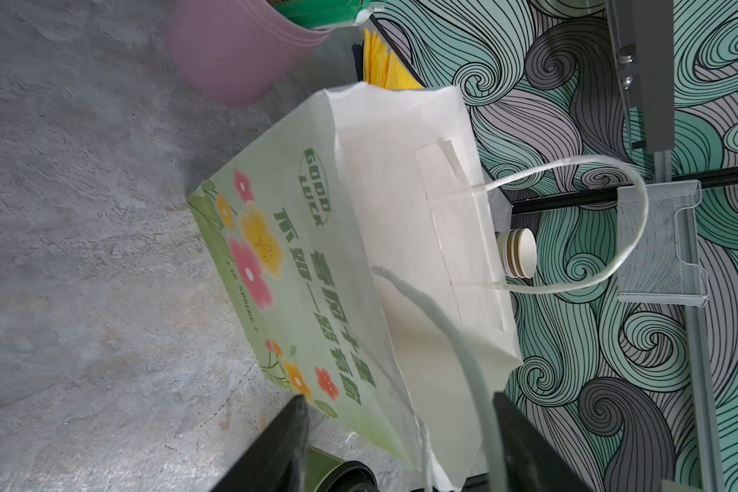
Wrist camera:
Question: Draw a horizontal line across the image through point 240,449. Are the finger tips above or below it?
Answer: above

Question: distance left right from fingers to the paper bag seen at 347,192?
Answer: left by 2.1 cm

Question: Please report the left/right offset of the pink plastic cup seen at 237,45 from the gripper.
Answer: left by 13.7 cm

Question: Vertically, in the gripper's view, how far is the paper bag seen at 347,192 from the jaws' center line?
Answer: up by 4.8 cm

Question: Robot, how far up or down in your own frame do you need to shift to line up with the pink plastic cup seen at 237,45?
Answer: up by 11.5 cm

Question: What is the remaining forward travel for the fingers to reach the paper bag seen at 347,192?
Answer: around 5.8 cm

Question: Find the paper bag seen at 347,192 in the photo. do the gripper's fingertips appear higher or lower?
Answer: lower

